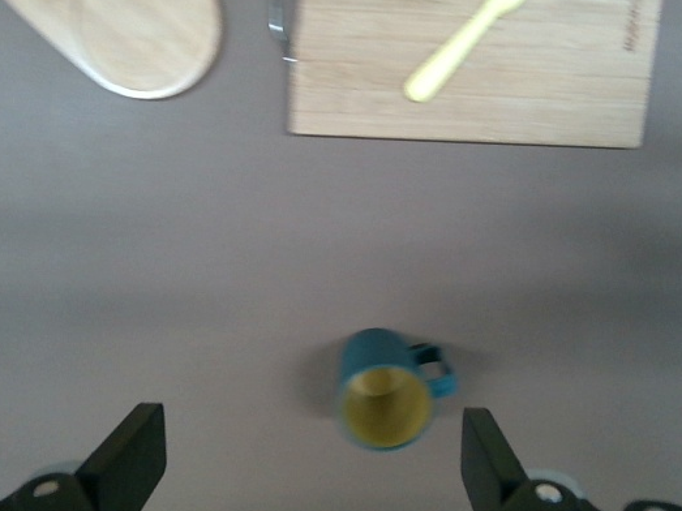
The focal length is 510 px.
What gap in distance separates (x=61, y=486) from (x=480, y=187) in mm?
447

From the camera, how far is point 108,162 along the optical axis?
483 mm

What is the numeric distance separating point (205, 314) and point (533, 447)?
379mm

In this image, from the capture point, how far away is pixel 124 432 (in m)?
0.132

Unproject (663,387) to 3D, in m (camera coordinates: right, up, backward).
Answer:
(0.345, -0.141, -0.536)

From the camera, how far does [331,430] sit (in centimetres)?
54.3

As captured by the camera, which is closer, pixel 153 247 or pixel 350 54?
pixel 350 54

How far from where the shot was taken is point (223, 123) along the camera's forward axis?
1.566ft

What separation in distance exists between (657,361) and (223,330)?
45.7cm

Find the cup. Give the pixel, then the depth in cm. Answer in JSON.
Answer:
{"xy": [386, 393], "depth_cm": 50.8}

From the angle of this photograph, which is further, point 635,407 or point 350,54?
point 635,407

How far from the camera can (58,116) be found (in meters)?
0.474

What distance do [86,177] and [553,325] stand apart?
48.9 cm

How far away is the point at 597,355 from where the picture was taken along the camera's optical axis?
528 millimetres

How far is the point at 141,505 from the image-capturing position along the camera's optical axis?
5.31 inches

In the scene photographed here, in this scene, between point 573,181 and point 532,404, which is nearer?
point 573,181

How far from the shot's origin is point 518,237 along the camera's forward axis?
0.503m

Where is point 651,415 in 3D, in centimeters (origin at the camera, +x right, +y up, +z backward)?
(33.5, -17.2, -54.2)
